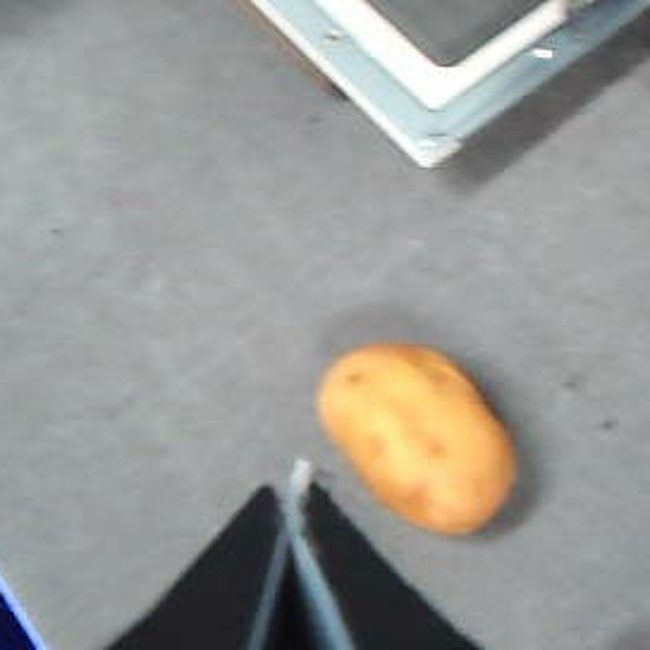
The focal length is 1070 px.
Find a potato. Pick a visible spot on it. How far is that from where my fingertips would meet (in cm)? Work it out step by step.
Where the fingertips would meet: pixel (293, 510), depth ≈ 13.4 cm
Potato: pixel (400, 407), depth ≈ 44.0 cm
Ahead = object depth − fingertip depth = 44.0 − 13.4 = 30.6 cm
Right of the fingertips ≈ 4.4 cm
Down from the fingertips ≈ 1.7 cm
Total distance = √(ahead² + right² + down²) = √(30.6² + 4.4² + 1.7²) = 31.0 cm
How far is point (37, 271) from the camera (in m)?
0.532
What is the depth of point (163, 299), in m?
0.523
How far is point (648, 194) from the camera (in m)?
0.535
